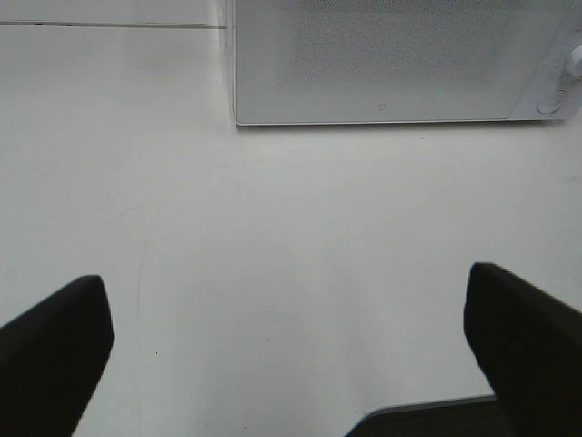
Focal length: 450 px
Find the depth of the microwave at (391,59). Give it in centimeters. Answer skip if you can't see it. Answer: About 48.7 cm.
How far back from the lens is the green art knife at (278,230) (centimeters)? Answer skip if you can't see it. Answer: skip
Which has the lower depth value, the spot at (316,113) or the spot at (461,349)? Answer: The spot at (461,349).
